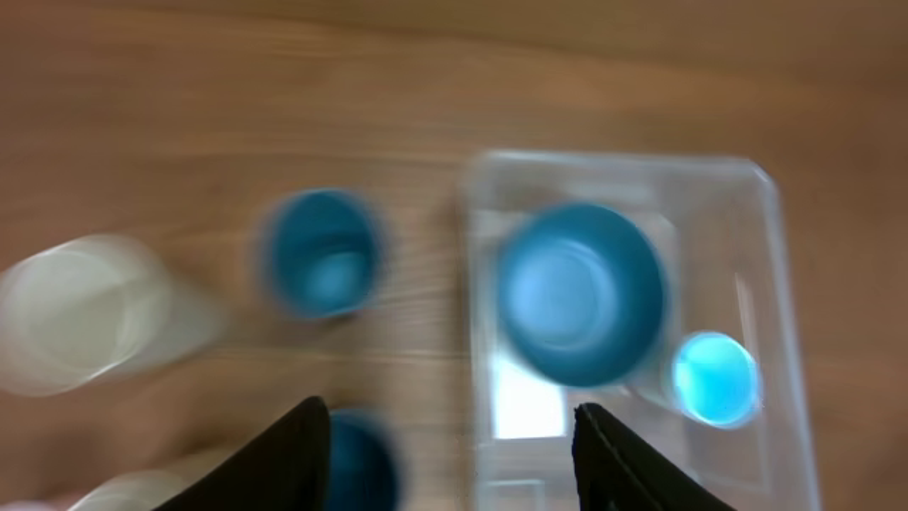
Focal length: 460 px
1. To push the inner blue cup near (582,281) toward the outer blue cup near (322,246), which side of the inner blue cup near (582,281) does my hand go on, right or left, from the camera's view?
right
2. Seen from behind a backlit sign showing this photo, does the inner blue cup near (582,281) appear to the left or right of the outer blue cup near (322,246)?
left
